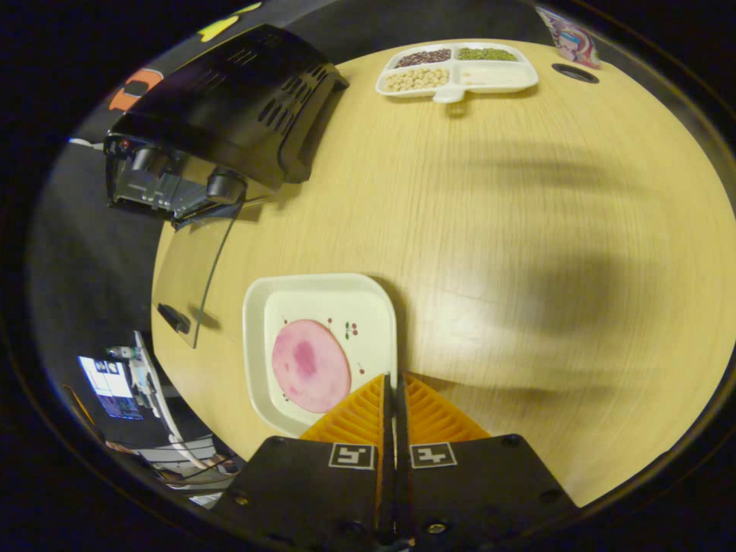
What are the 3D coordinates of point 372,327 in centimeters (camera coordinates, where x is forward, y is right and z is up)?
(16.0, 0.2, -3.9)

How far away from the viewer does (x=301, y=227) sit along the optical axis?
0.212 m

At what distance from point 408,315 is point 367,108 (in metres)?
0.232

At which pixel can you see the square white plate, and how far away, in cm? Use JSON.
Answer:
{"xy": [367, 317], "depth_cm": 16.3}

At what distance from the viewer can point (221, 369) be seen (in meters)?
0.279

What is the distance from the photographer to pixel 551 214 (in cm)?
11.2

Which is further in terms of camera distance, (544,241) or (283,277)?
(283,277)

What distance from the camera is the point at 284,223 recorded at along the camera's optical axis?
0.227 metres

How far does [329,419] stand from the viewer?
0.092 m

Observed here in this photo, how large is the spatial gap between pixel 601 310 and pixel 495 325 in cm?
6.8

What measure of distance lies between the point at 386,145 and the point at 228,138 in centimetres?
12.9

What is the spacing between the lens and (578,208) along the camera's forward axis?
102mm

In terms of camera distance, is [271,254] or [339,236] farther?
[271,254]

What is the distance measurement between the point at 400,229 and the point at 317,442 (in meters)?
0.145

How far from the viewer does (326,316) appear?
18.1cm

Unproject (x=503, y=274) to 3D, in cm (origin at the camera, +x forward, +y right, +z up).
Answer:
(12.5, 7.6, 0.2)

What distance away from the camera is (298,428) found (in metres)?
0.173

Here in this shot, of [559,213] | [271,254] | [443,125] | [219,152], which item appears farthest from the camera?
[271,254]
